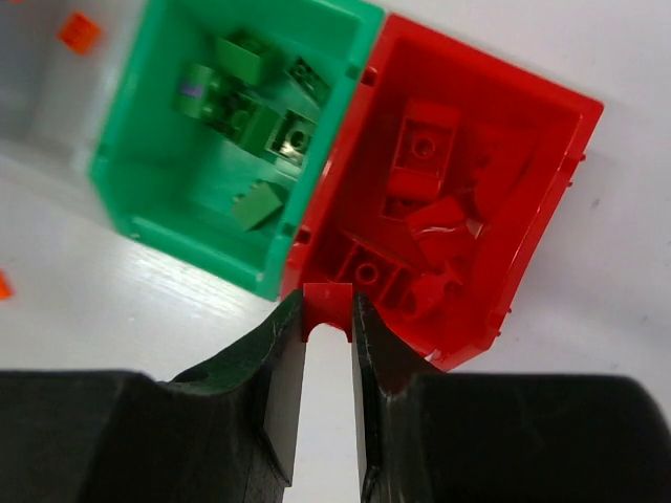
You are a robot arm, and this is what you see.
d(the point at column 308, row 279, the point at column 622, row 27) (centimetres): 26.5
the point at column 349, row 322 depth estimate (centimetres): 11.0
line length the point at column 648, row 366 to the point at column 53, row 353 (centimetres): 45.5
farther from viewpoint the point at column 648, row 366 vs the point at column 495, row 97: point at column 648, row 366
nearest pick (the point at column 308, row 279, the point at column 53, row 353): point at column 308, row 279
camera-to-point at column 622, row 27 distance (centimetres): 27.1
